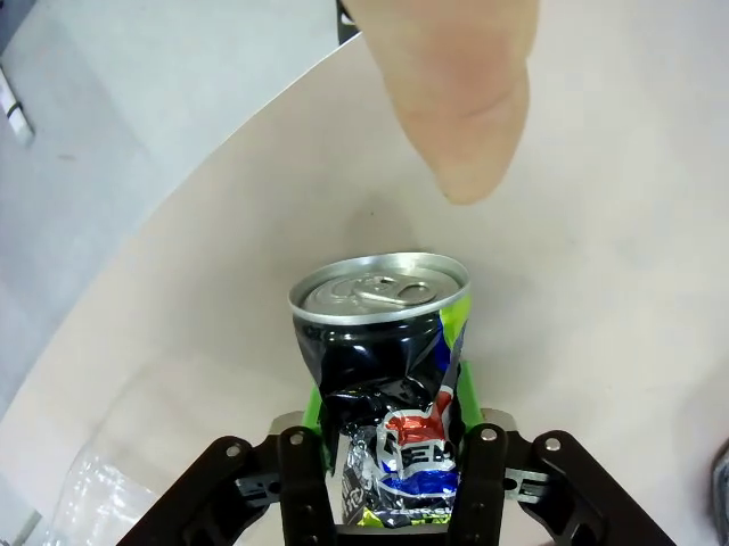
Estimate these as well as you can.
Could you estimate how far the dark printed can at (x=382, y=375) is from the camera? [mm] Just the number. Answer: 107
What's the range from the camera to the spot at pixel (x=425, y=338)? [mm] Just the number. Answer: 105
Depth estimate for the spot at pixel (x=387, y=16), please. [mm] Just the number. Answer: 107
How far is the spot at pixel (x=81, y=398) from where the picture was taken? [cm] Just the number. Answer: 16
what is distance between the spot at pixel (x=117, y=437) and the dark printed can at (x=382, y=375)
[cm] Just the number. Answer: 15
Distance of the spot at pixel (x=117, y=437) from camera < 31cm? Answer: Yep.
